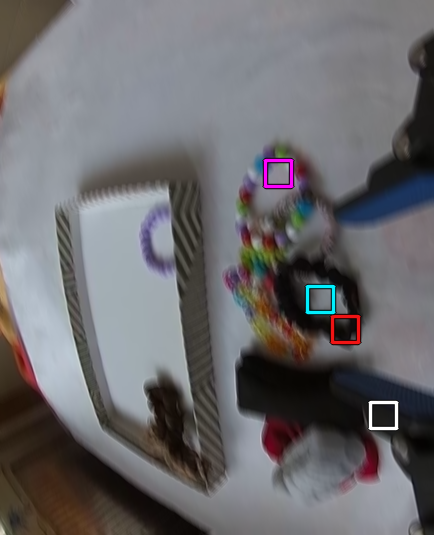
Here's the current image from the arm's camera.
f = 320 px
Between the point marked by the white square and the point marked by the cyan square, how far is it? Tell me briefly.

15.1 centimeters or so.

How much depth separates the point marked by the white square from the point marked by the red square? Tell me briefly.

by 12.7 centimeters

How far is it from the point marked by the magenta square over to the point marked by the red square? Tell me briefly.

12.2 centimeters or so.

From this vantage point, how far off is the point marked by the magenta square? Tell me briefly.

Maybe 22.6 centimeters.

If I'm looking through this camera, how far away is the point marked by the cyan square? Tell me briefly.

Close to 22.2 centimeters.

